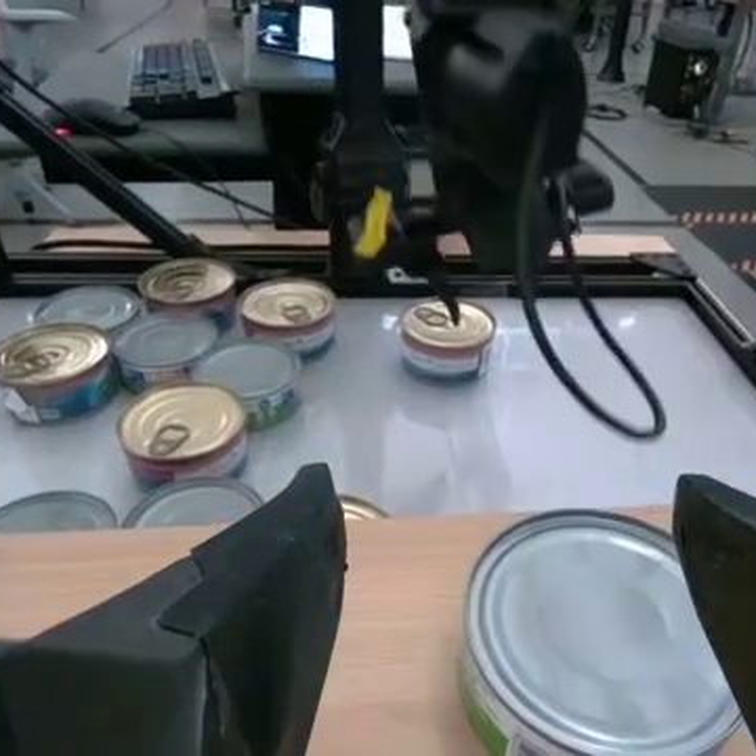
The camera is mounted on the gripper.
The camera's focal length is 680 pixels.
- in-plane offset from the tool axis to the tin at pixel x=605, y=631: 3.2 cm right, 7.5 cm down
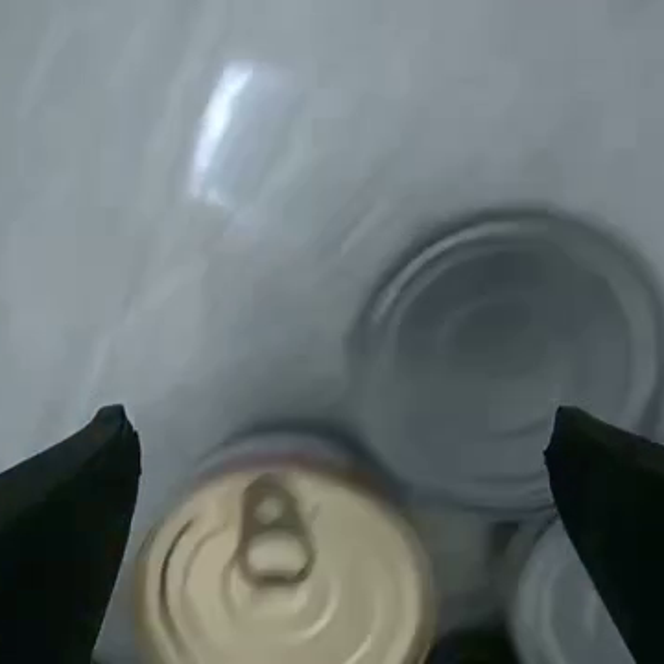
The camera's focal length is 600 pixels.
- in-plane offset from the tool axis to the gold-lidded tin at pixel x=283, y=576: 1.2 cm left, 6.4 cm down
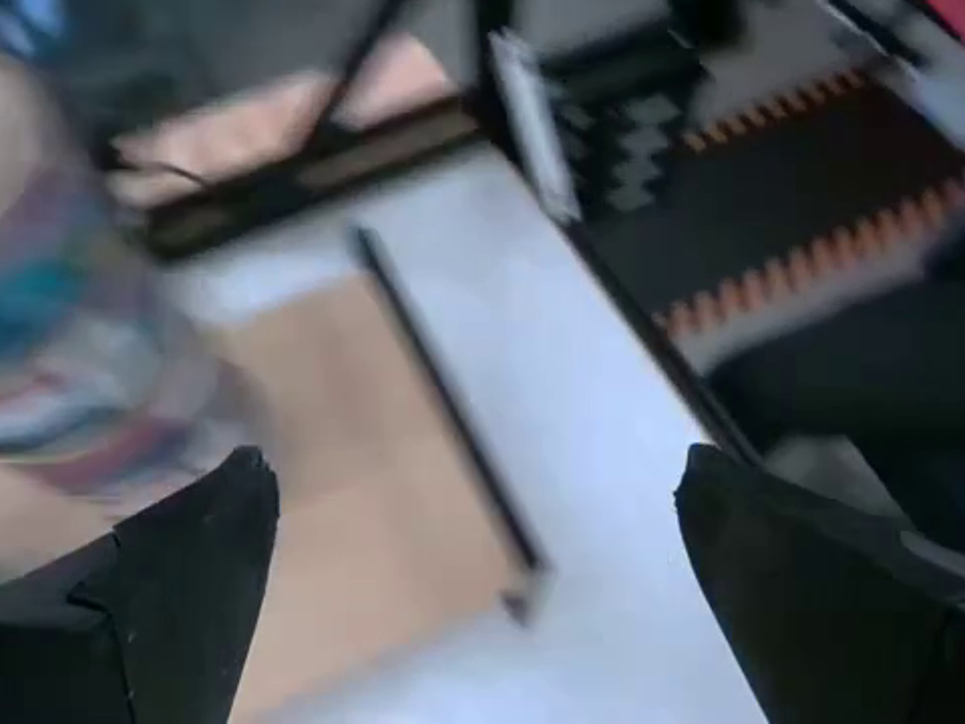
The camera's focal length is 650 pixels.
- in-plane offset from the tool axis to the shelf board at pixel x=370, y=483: 3.2 cm left, 10.2 cm down
